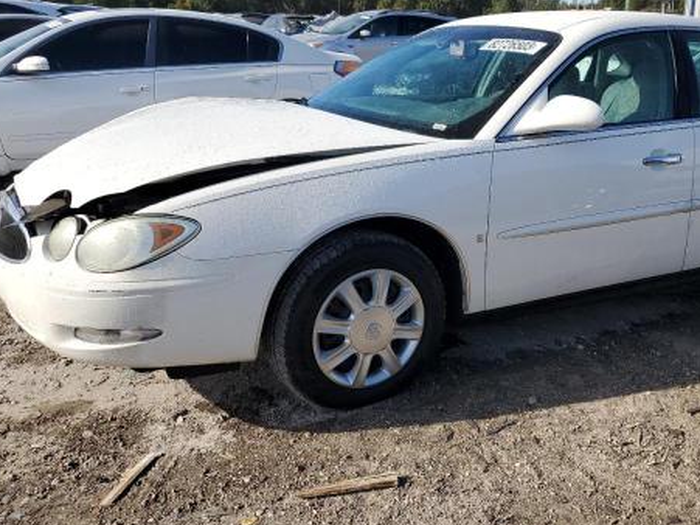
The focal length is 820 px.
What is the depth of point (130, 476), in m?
2.852
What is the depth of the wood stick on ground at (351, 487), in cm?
284.0
